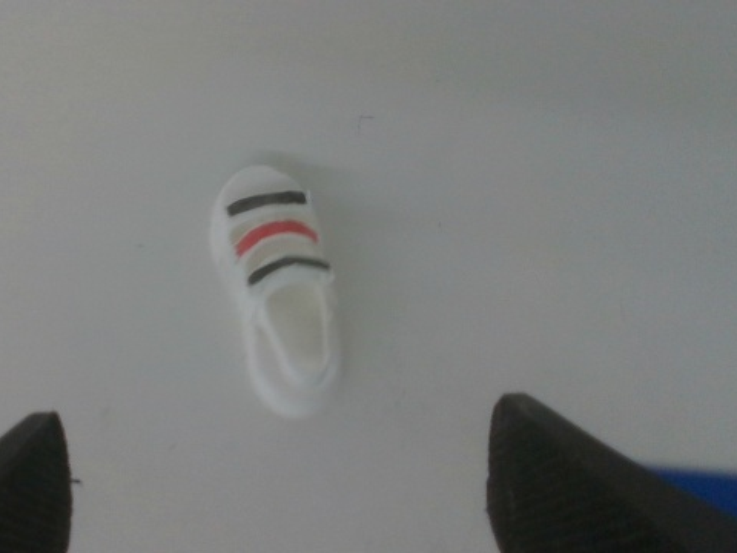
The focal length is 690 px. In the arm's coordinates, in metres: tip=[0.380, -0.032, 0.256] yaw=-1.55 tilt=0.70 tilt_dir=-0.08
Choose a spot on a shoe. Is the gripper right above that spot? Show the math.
Shoe: at (280, 284)
Spot straight below the gripper: (246, 486)
Gap right in the image ≈ 0.016 m
Gap up in the image ≈ 0.087 m
Image right, in the arm's axes = (cos(yaw), sin(yaw)) = (cos(-1.55), sin(-1.55)) = (0.021, -1.000)
Image up, in the arm's axes = (-sin(yaw), cos(yaw)) = (1.000, 0.021)
Move = gap right × image right + gap up × image up = 0.016 × (0.021, -1.000) + 0.087 × (1.000, 0.021) = (0.087, -0.014) m
Goal = tip + move = (0.380, -0.032) + (0.087, -0.014) = (0.467, -0.046) m
Distance to move = √(0.087² + (-0.014)²) = 0.088 m
Lined up (within 0.02 m)? 0.088 ≥ 0.02, so no
